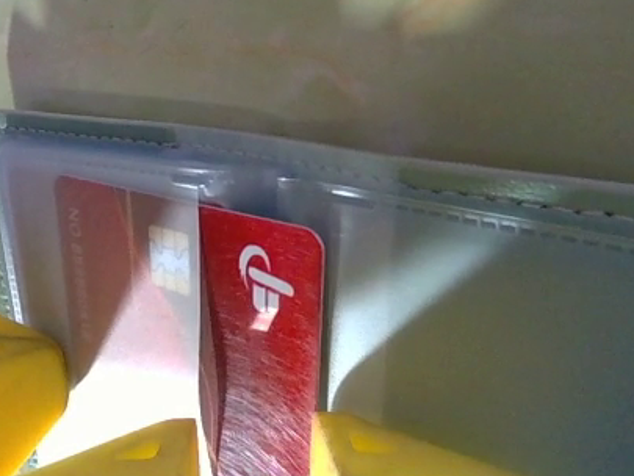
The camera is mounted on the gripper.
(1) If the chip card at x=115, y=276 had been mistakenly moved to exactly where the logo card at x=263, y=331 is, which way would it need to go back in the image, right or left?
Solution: Left.
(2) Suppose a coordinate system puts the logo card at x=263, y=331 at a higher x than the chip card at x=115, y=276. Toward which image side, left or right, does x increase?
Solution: Right.
